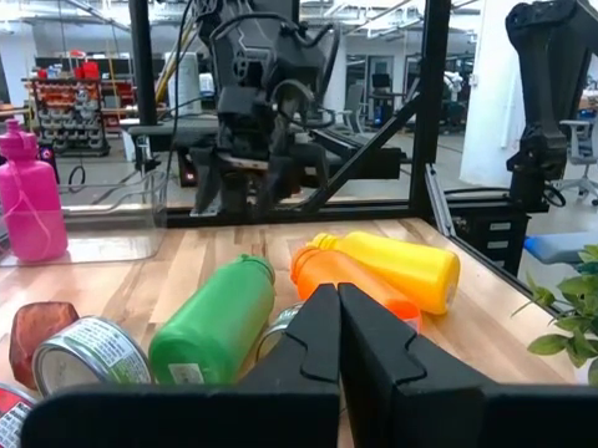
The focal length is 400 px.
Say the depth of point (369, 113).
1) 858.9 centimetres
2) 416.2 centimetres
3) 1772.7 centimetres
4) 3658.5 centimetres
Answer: 2
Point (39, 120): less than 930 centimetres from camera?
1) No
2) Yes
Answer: 2
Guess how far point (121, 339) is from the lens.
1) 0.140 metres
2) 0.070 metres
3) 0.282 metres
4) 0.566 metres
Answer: 3
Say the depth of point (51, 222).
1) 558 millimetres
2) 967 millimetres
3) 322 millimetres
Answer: 1
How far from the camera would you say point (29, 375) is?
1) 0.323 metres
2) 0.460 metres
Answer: 1
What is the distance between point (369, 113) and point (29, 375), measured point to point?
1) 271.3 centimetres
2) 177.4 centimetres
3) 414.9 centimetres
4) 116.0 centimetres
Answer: 3
